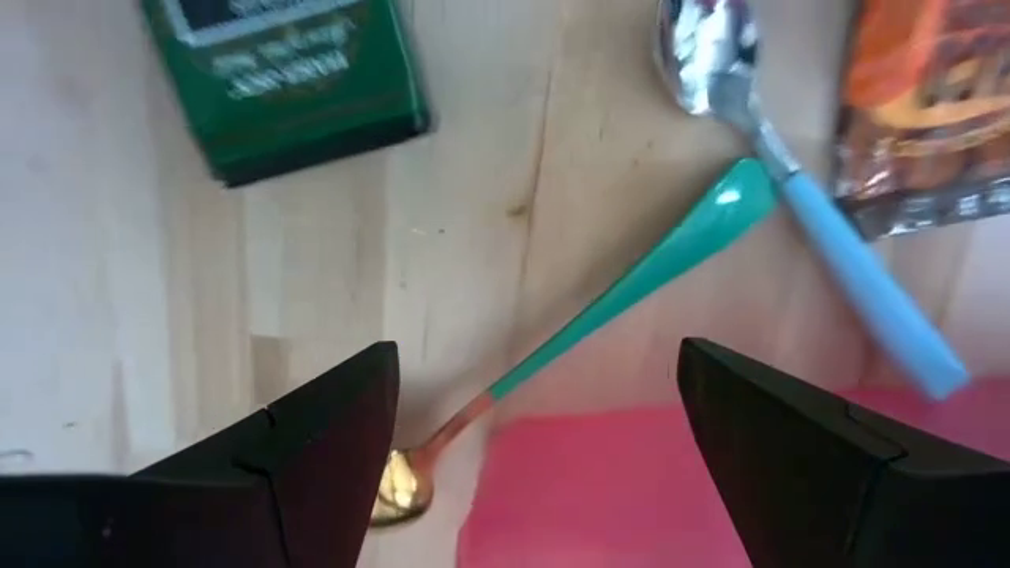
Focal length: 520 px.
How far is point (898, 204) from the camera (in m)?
0.16
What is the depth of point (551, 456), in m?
0.18
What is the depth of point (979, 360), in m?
0.17
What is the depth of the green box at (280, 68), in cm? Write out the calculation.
Real size: about 5.6 cm
Edges: (179, 96), (406, 34)
Size in pixels = sqrt((406 - 179)^2 + (96 - 34)^2) = 235 px
Depth = focal length * real size / size in pixels = 520 * 5.6 / 235 = 12.4 cm
